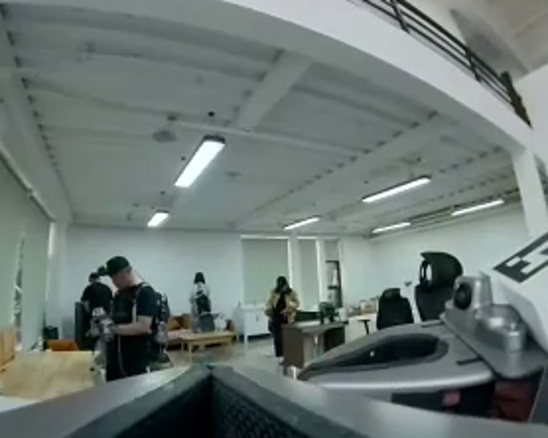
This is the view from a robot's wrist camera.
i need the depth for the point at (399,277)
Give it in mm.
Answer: Close to 5292 mm.
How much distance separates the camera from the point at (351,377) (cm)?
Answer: About 16 cm from the camera.
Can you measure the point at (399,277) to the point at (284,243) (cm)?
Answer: Somewhere around 213 cm.
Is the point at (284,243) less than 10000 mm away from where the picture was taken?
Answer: Yes
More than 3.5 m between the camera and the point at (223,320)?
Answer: Yes
